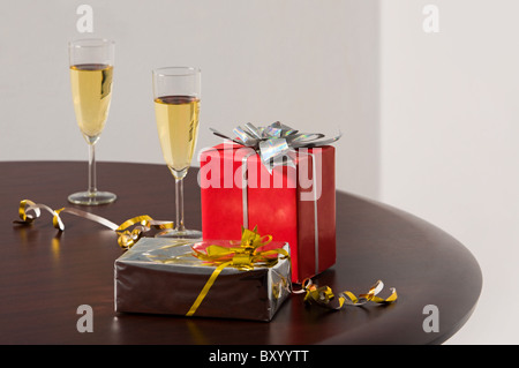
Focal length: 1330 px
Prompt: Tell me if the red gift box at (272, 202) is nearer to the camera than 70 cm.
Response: no

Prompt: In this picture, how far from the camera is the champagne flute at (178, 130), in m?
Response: 1.529 m

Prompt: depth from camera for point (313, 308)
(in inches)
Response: 52.8 in

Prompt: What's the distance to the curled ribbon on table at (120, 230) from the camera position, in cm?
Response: 161.3 cm

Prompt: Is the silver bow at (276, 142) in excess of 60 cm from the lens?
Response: yes

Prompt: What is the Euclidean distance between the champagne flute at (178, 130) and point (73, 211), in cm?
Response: 22.6 cm

